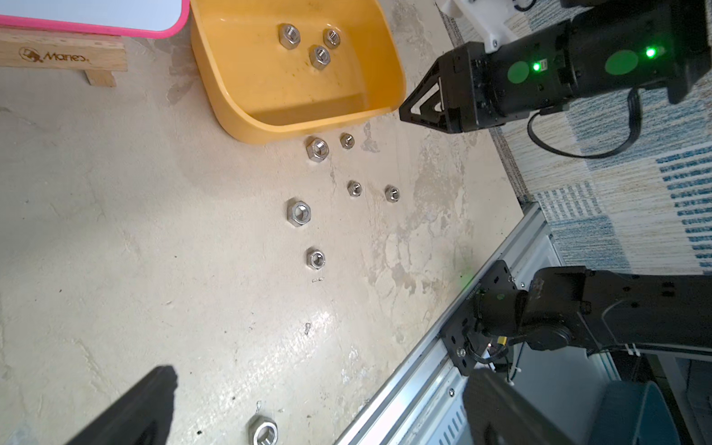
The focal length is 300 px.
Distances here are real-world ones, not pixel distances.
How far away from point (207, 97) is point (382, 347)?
1.082ft

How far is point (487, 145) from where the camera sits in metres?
0.608

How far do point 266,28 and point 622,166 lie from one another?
2.022ft

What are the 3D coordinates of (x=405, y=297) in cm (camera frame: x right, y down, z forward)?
(6.3, 9.2, 41.6)

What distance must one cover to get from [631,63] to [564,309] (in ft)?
0.885

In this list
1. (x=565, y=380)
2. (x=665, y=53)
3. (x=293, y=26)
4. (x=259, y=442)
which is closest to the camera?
(x=665, y=53)

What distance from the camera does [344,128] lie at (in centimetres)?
39.5

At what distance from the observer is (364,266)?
0.382 metres

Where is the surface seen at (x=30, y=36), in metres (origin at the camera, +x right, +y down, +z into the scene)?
(-0.209, -0.112, 0.169)

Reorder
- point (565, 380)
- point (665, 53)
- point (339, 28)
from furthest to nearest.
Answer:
point (565, 380) → point (339, 28) → point (665, 53)

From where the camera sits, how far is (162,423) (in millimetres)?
82

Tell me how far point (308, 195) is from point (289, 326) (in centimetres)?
13.6

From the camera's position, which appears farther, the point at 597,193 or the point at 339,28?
the point at 597,193

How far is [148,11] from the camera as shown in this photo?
8.12 inches

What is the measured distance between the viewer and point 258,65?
1.072 ft

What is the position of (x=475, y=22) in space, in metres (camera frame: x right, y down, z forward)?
(0.104, -0.165, 0.274)

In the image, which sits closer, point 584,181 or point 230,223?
point 230,223

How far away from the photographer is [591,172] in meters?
0.600

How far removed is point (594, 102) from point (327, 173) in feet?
1.608

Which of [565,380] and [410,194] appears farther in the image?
[565,380]

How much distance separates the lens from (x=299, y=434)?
302 millimetres

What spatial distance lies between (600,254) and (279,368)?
663 millimetres

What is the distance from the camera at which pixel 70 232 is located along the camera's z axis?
8.41 inches
